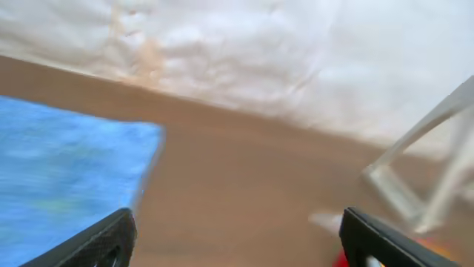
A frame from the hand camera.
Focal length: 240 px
Along the gripper's forward direction, how far do the fingertips have left to the blue cloth located at (76, 156)? Use centimetres.
Answer: 19.7 centimetres
How far to the side of the end effector does the blue cloth located at (76, 156) lie? Use centimetres.
Answer: Left: 22.8 centimetres
